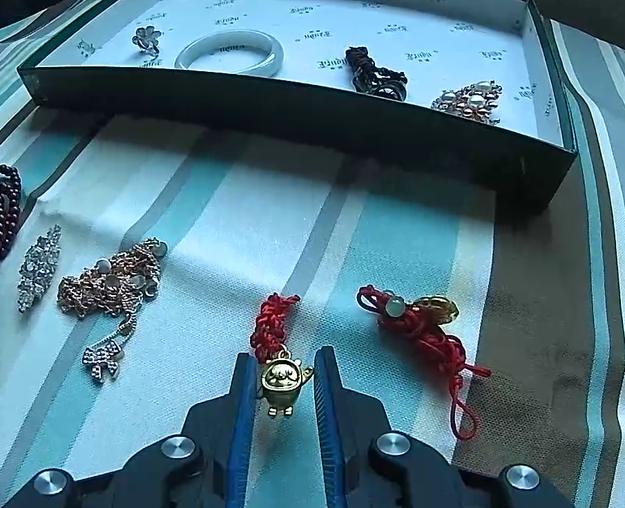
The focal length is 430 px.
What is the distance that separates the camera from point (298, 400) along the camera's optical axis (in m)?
0.13

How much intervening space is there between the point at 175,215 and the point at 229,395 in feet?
0.33

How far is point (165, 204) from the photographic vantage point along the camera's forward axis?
18.0 cm

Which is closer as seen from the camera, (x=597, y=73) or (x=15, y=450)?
(x=15, y=450)

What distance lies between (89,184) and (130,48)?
14.6cm

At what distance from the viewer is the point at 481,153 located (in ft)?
0.55

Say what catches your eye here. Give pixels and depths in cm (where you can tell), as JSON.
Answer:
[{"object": "red knotted cord", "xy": [273, 320]}, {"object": "gold charm", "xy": [282, 382], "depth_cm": 12.0}]

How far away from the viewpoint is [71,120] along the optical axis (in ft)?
0.73

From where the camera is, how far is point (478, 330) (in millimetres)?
143

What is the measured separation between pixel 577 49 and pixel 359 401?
0.40 metres

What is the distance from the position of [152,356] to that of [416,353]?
0.304ft

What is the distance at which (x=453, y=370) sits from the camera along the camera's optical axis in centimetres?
12.7

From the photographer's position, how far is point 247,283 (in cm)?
15.6

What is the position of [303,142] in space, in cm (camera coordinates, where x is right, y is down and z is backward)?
(-0.4, -5.4, -20.1)

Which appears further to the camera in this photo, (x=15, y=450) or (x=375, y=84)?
(x=375, y=84)

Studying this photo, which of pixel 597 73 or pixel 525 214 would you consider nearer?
pixel 525 214

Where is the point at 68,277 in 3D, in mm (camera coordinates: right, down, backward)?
(-98, 9, -151)

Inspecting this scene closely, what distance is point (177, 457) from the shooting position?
0.07 meters
